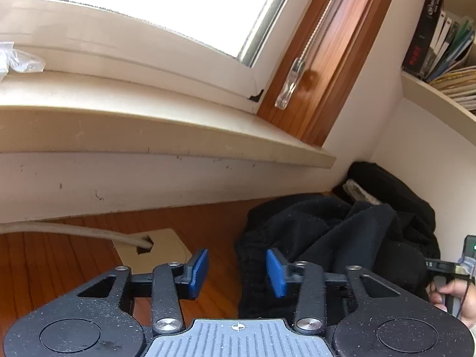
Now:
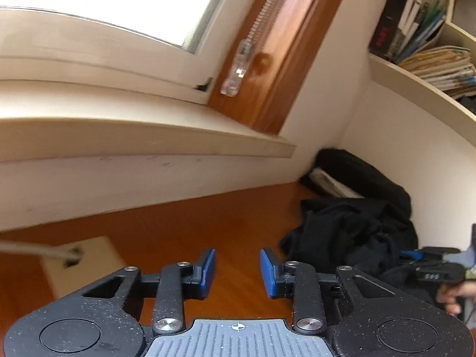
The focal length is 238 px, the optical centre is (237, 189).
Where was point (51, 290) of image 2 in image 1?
hidden
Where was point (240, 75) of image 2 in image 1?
[291, 90]
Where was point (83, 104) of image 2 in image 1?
[166, 107]
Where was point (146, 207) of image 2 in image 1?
[204, 205]
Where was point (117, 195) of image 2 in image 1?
[182, 192]
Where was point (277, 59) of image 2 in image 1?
[325, 77]
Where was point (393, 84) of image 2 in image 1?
[423, 102]
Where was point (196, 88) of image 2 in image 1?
[249, 98]
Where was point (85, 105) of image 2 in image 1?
[169, 109]
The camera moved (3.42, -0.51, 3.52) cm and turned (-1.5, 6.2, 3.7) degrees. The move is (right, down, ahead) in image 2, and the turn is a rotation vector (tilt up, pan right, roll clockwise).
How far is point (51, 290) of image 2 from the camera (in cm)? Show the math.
Match in image 1: hidden, so can't triangulate
Depth ≈ 12.4 cm
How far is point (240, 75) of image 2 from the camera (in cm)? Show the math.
Match in image 1: (291, 90)
Lens distortion: too large to triangulate
Depth ≈ 33.2 cm
